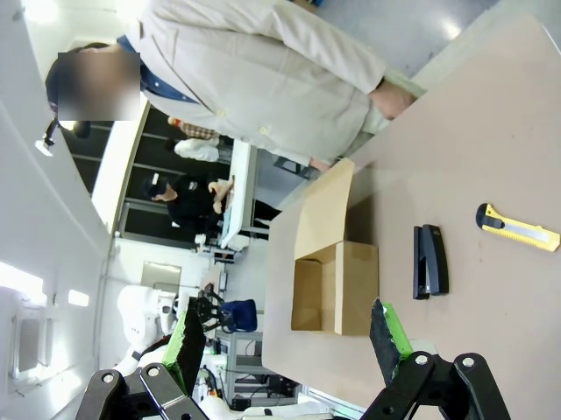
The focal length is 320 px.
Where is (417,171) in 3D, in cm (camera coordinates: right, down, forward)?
(25.5, -8.6, 55.6)

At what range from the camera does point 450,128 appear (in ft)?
1.582

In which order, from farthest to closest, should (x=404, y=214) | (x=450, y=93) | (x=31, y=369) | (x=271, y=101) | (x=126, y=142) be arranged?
(x=126, y=142)
(x=31, y=369)
(x=271, y=101)
(x=404, y=214)
(x=450, y=93)

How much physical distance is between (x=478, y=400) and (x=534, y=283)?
338mm

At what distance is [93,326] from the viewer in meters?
4.418

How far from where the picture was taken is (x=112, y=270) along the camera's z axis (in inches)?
208.69

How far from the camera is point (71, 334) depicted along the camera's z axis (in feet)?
10.770

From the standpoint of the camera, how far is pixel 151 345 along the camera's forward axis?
0.836m

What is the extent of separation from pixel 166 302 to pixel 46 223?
2.579 meters

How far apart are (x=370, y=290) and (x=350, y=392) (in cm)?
24.1

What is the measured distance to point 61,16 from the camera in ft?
8.643

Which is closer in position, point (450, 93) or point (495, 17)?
point (450, 93)

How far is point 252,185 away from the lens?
2052 millimetres

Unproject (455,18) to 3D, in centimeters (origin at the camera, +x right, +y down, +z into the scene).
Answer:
(96.2, -109.3, 133.0)

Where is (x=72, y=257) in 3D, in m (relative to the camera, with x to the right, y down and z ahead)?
(-2.573, 0.501, 3.367)

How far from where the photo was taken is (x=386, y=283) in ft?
1.947

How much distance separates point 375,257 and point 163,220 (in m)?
6.019

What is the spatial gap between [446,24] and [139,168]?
6168 mm

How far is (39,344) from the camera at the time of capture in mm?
2286

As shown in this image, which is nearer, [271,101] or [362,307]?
[362,307]

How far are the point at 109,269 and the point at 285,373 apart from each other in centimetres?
538.2

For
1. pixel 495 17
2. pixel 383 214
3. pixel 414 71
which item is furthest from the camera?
pixel 414 71

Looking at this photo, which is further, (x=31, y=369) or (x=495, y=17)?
(x=31, y=369)
